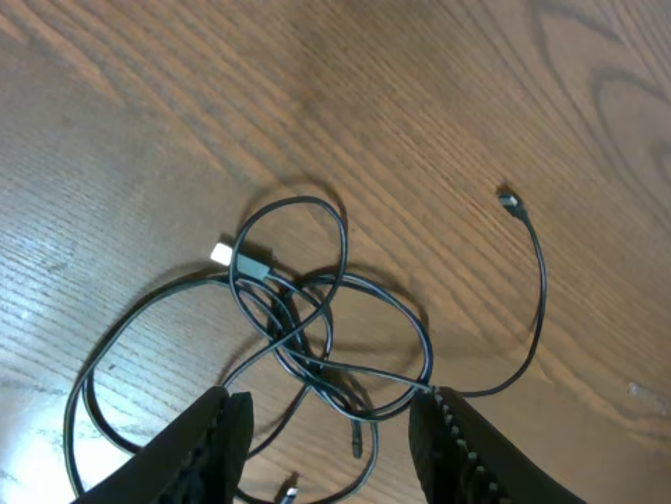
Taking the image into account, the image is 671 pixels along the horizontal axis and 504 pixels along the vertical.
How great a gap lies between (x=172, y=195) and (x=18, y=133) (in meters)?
0.09

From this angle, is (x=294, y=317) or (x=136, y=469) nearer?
(x=136, y=469)

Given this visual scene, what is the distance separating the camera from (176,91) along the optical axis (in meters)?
0.29

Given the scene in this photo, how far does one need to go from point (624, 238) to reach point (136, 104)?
0.45 metres

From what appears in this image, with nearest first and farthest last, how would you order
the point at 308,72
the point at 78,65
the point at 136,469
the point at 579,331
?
the point at 136,469
the point at 78,65
the point at 308,72
the point at 579,331

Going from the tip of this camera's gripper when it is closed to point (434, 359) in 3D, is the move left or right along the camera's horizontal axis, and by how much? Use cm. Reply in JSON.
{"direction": "right", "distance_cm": 8.0}

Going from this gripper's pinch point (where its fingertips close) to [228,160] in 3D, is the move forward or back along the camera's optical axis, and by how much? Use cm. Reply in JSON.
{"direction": "forward", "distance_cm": 21.2}

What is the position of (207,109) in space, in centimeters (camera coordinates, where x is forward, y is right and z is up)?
(29.6, -8.4, 9.3)

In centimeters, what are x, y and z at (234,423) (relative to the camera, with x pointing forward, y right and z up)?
(9.2, -2.1, -3.5)

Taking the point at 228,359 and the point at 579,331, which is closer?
the point at 228,359

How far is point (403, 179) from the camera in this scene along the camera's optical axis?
35.3 centimetres

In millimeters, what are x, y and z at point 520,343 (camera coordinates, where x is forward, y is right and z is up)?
(428, 175, -86)

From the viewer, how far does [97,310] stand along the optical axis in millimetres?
298

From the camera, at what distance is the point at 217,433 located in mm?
83

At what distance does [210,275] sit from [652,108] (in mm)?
427

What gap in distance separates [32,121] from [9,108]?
1.3 cm

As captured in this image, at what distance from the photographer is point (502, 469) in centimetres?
6.3

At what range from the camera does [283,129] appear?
0.32 meters

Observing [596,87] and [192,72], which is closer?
[192,72]

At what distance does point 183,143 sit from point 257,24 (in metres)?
0.09

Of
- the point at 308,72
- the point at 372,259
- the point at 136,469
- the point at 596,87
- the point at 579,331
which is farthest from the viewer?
the point at 579,331

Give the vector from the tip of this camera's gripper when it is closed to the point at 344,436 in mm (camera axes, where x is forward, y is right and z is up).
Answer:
(288, 9, -122)

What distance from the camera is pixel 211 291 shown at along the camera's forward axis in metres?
0.32

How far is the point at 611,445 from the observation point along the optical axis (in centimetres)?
50.5

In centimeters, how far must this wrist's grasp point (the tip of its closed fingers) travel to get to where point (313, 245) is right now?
24.8

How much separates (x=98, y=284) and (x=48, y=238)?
4.1 centimetres

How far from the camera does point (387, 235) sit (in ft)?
1.18
